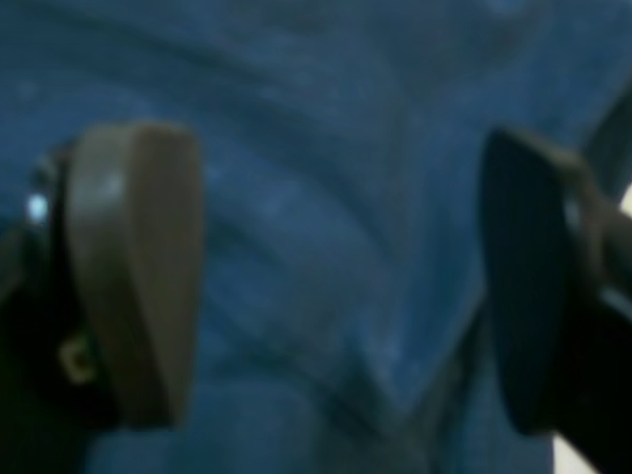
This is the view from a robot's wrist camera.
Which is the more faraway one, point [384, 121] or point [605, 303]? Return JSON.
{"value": "point [384, 121]"}
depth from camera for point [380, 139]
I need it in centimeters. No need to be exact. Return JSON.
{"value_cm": 18}
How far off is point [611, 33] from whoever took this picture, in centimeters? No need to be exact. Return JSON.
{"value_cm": 19}
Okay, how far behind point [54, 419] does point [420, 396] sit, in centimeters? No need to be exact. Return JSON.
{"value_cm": 8}
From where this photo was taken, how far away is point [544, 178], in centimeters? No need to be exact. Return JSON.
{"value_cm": 9}
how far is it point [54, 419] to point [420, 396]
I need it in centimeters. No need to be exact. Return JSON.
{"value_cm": 10}
